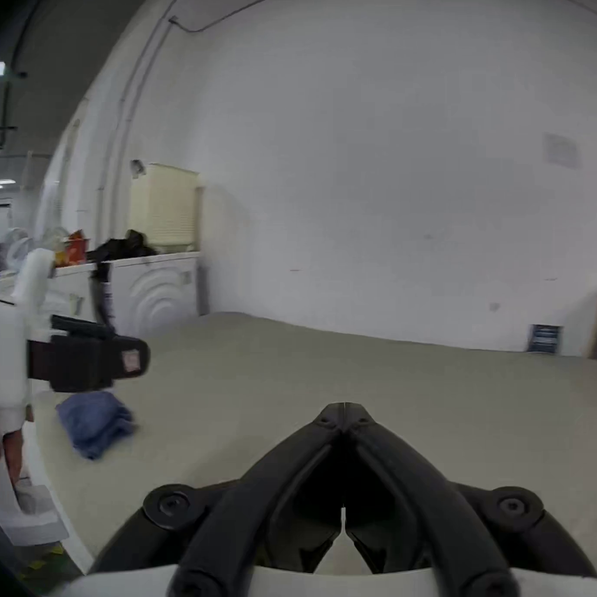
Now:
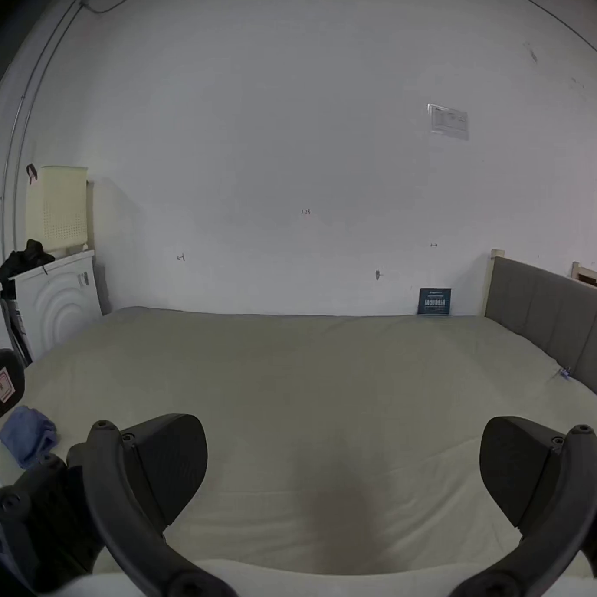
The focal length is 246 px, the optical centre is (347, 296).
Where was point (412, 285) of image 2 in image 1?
[523, 320]
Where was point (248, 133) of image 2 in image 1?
[368, 153]
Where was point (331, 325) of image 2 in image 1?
[446, 354]
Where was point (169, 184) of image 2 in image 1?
[285, 196]
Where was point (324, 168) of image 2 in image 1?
[446, 193]
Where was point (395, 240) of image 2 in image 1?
[512, 272]
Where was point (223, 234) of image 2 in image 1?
[340, 251]
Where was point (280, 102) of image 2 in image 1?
[399, 124]
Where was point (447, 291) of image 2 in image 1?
[558, 329]
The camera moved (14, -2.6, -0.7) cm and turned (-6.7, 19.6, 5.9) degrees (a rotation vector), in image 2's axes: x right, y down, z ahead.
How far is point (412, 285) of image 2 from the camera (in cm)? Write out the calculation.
Match in image 1: (523, 320)
Lens distortion: too large to triangulate
Estimated depth ≈ 116.4 cm
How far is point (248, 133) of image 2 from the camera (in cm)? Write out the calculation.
Match in image 1: (368, 153)
Lens distortion: too large to triangulate
Estimated depth ≈ 89.5 cm
